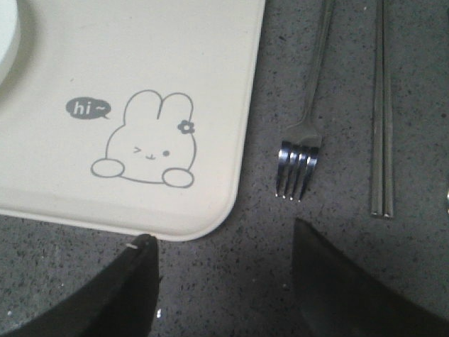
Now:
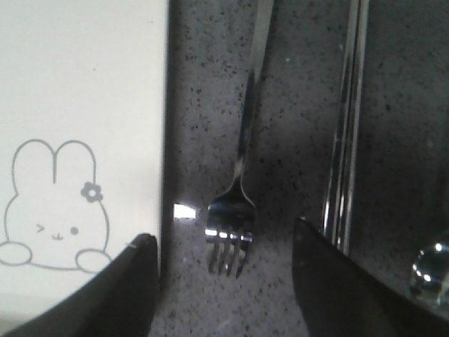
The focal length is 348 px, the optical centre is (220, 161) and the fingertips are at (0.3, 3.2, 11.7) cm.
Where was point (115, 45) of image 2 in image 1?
[219, 42]
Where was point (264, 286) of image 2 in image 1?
[323, 210]
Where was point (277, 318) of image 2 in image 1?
[336, 237]
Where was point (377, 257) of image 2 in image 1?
[417, 191]
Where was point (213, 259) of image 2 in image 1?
[281, 176]
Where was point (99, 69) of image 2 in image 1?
[206, 53]
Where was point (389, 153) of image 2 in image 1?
[415, 119]
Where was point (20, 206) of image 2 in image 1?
[125, 132]
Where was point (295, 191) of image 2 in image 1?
[347, 139]
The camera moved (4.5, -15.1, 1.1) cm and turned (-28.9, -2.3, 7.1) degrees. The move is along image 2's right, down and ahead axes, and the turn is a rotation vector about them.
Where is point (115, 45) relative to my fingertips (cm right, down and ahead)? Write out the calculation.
Match in image 1: (219, 42)
Lens distortion: small
Corrected for the turn = (219, 42) rotated by (28.9, 2.3, -7.1) degrees = (201, -221)
Parallax in y = -221 - 45 = -266 px
Pixels from centre = -221 - 161 = -382 px
Depth = (focal length * move down - pixels from centre * move ahead) / parallax = (348 * (-15.1) - (-382) * 1.1) / (-266) = (-5254.8 - (-420.2)) / (-266) = -4834.6 / (-266) = 18.2 cm
Right of the camera = (x - centre x) * depth / focal length = (115 - 220) * 18.2 / 348 = -5.5 cm
Down from the camera = (y - centre y) * depth / focal length = (45 - 161) * 18.2 / 348 = -6.1 cm
Offset = (right, down, depth) - fingertips = (-5.5, -6.1, 18.2) - (0.3, 3.2, 11.7) = (-5.8, -9.3, 6.5) cm
Between the fingers? no
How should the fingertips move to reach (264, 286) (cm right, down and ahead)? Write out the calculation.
Match in image 1: (323, 210)
Lens distortion: small
Corrected for the turn = (323, 210) rotated by (28.9, 2.3, -7.1) degrees = (341, 12)
Parallax in y = 12 - 286 = -274 px
Pixels from centre = 12 - 161 = -149 px
Depth = (focal length * move down - pixels from centre * move ahead) / parallax = (348 * (-15.1) - (-149) * 1.1) / (-274) = (-5254.8 - (-163.9)) / (-274) = -5090.9 / (-274) = 18.6 cm
Right of the camera = (x - centre x) * depth / focal length = (264 - 220) * 18.6 / 348 = 2.4 cm
Down from the camera = (y - centre y) * depth / focal length = (286 - 161) * 18.6 / 348 = 6.7 cm
Offset = (right, down, depth) - fingertips = (2.4, 6.7, 18.6) - (0.3, 3.2, 11.7) = (2.1, 3.5, 6.9) cm
Between the fingers? no
